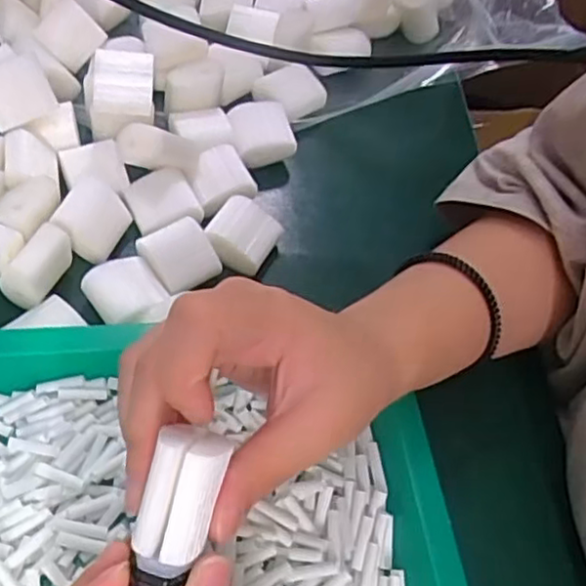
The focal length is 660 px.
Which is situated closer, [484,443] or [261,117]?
[484,443]

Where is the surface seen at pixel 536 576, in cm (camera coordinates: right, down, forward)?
(11.1, 13.3, 32.1)

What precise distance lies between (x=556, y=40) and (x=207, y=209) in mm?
243

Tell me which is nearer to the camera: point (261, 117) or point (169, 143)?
point (169, 143)

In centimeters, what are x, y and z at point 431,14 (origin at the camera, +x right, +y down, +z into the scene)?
(9.2, -19.3, 48.1)

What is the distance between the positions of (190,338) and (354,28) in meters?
0.35

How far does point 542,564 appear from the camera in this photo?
32.7 centimetres

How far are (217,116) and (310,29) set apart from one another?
108 millimetres

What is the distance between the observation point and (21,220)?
12.52 inches

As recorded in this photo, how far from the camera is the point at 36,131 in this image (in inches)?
14.04

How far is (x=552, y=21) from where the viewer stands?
44.8cm

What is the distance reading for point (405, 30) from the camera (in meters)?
0.50

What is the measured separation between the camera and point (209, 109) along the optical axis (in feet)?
1.32

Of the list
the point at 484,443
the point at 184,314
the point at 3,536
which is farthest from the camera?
the point at 484,443

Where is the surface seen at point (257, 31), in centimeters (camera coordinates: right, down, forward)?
(-2.7, -17.3, 44.4)

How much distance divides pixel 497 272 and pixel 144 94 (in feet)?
0.68

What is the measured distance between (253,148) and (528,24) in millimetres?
196

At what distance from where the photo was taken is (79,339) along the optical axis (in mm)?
290

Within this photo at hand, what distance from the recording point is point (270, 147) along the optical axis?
1.313 ft

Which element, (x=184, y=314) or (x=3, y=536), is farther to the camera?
(x=3, y=536)

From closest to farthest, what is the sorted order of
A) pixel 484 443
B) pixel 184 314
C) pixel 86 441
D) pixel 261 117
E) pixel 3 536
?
pixel 184 314
pixel 3 536
pixel 86 441
pixel 484 443
pixel 261 117

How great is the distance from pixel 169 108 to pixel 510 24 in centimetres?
22.4

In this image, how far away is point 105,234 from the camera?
1.132 feet
